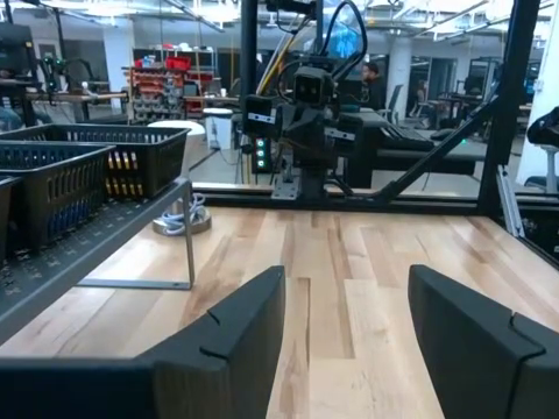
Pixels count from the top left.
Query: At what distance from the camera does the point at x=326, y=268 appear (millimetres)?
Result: It's roughly 518 millimetres from the lens.
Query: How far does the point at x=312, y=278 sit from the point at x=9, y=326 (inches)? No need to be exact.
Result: That's roughly 14 inches.
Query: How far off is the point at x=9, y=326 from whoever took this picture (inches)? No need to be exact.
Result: The depth is 7 inches.
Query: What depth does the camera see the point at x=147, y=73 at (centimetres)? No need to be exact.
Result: It's 391 centimetres away.
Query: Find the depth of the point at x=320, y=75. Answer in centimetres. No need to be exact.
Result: I'd estimate 56 centimetres.
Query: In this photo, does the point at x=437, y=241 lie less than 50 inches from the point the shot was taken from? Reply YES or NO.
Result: YES
